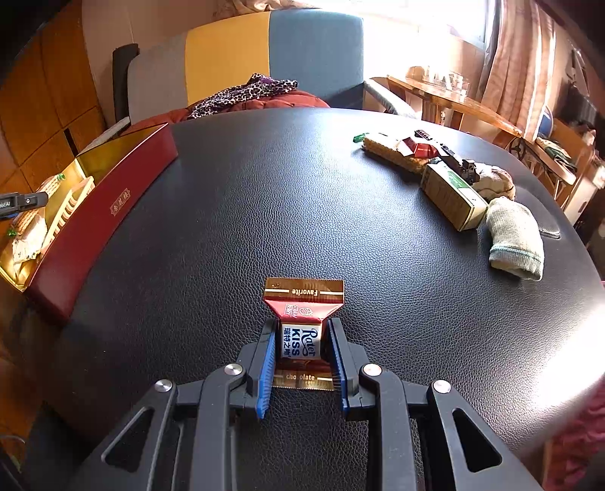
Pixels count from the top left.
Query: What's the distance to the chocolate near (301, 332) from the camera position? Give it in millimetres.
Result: 104mm
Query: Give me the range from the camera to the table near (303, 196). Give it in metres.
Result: 0.204m
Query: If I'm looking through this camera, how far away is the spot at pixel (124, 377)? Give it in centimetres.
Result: 10.7cm
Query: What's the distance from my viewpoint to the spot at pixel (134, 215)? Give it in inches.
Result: 7.9in
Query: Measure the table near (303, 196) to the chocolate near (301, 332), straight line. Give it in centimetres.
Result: 13.7cm
